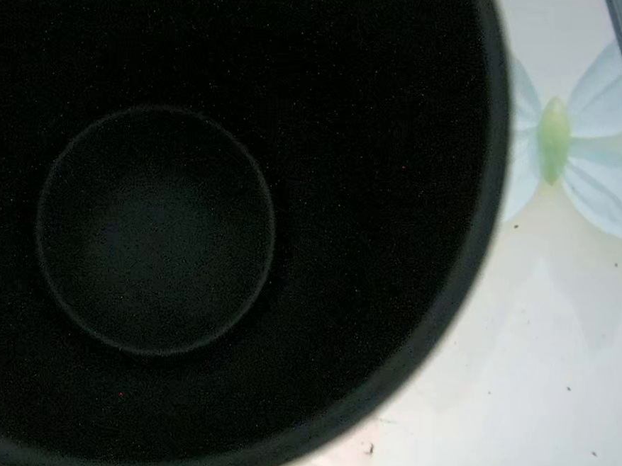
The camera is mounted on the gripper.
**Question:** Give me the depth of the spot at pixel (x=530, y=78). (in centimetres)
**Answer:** approx. 22.6 centimetres

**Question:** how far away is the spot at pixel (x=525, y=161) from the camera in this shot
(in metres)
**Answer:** approx. 0.225 metres

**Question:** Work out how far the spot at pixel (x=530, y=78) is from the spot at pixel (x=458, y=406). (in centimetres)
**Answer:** approx. 12.9 centimetres

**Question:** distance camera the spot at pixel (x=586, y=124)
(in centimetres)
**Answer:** approx. 23.2 centimetres

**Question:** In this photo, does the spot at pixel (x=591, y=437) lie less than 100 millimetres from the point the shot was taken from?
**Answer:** no

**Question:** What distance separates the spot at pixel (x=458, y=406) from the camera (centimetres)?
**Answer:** approx. 21.3 centimetres

